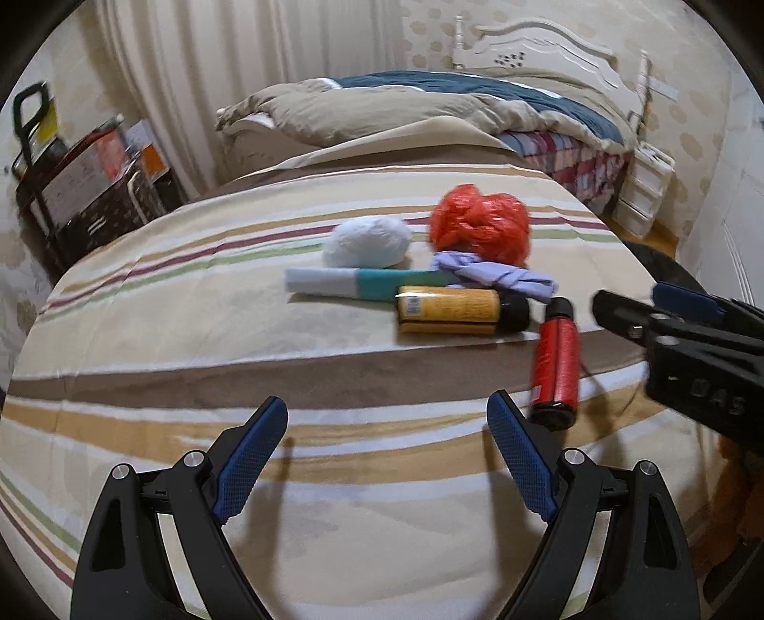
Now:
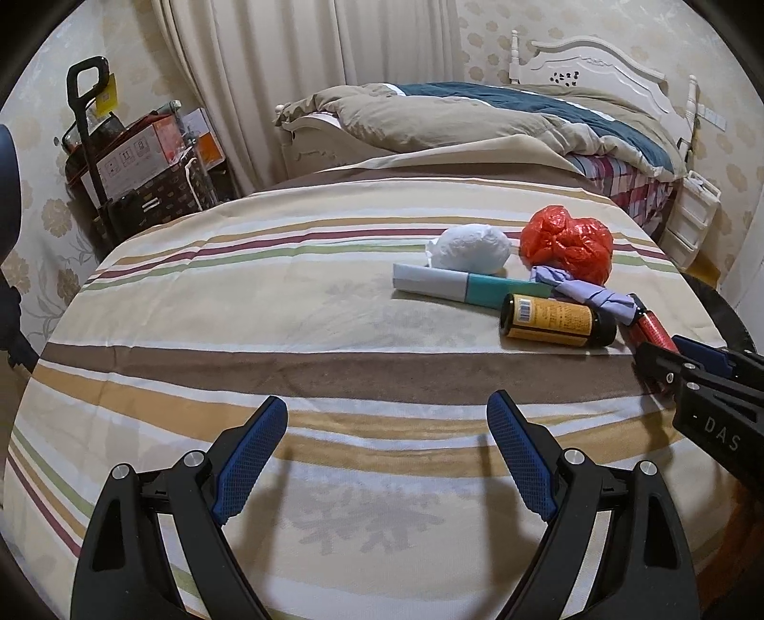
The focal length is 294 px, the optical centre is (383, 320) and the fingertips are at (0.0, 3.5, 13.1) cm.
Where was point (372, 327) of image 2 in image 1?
[266, 335]
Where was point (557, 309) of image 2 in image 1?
[452, 298]
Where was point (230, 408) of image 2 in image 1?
[149, 424]
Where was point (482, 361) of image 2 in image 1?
[372, 361]
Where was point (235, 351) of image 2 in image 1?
[154, 370]
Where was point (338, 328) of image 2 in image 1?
[237, 339]
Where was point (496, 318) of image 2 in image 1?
[392, 313]
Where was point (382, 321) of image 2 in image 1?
[275, 328]
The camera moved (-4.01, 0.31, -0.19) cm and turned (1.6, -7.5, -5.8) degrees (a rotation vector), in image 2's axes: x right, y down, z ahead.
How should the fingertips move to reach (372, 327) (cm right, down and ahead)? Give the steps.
In image 1: (266, 335)
Lens distortion: too large to triangulate
Depth ~ 16.9 cm
Right of the camera = (x - centre x) * depth / focal length = (372 - 383) * 16.9 / 294 = -0.6 cm
Down from the camera = (y - centre y) * depth / focal length = (327 - 320) * 16.9 / 294 = 0.4 cm
Offset = (right, down, depth) - fingertips = (-0.6, 0.4, 16.9) - (0.0, 3.5, 13.1) = (-0.6, -3.1, 3.8) cm
Between the fingers? no
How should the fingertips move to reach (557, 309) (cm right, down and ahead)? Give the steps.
In image 1: (452, 298)
Lens distortion: too large to triangulate
Depth ~ 13.7 cm
Right of the camera ~ 9.3 cm
Down from the camera ~ -0.6 cm
Offset = (right, down, depth) - fingertips = (9.3, -0.6, 13.7) - (0.0, 3.5, 13.1) = (9.3, -4.1, 0.6) cm
Between the fingers? no
